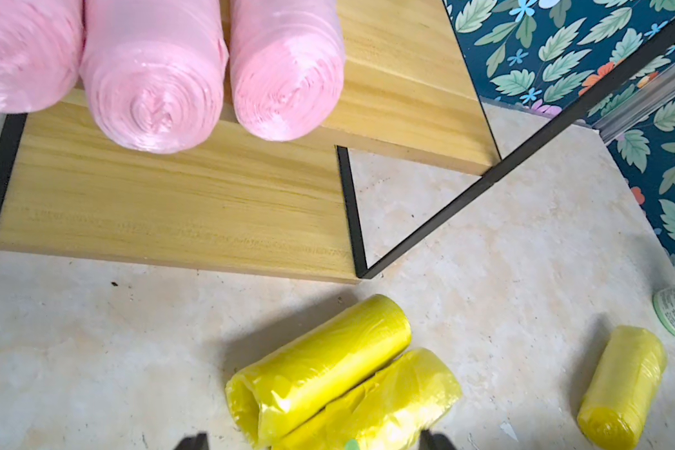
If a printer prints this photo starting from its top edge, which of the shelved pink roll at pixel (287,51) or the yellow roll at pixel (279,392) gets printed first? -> the shelved pink roll
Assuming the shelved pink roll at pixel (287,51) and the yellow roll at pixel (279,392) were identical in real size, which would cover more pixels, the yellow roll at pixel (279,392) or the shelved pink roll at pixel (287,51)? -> the shelved pink roll
